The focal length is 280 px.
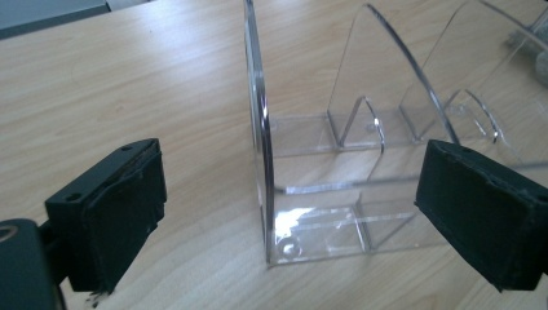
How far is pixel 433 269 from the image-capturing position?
207mm

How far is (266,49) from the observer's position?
1.167ft

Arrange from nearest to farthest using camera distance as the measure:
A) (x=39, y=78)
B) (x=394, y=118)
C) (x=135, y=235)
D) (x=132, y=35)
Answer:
(x=135, y=235) < (x=394, y=118) < (x=39, y=78) < (x=132, y=35)

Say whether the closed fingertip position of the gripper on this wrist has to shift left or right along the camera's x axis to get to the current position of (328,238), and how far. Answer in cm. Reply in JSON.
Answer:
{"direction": "right", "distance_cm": 3.8}

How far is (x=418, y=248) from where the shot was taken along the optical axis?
216 mm

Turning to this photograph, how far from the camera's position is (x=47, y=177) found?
0.800 ft

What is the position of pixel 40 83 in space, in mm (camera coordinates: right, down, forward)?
(-262, -81, 312)

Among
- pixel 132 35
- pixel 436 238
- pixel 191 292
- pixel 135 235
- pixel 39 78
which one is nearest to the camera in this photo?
pixel 135 235

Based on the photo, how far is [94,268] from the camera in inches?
2.44

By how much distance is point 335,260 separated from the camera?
20.9 cm

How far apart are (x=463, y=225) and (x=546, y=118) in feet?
1.073

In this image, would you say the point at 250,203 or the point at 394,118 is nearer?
the point at 250,203

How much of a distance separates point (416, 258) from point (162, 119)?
0.856 ft

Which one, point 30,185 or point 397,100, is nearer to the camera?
point 30,185

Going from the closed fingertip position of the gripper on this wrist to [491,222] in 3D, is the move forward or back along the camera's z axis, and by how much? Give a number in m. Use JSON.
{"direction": "back", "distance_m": 0.038}

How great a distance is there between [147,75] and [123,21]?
0.129m

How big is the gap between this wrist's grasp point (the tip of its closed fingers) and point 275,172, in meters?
0.146

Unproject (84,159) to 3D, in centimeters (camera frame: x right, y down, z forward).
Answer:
(-17.4, 0.4, 25.6)

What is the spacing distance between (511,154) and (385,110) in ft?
0.405

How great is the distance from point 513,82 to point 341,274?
31.9 centimetres

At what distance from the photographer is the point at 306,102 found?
303 mm

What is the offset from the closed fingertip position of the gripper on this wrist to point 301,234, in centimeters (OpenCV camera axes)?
(1.7, 6.7, 11.3)

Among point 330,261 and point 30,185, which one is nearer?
point 330,261

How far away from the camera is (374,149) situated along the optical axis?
10.62 inches

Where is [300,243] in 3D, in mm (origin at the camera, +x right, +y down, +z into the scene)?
(20, 68, 216)

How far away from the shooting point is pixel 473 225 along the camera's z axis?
0.247 ft
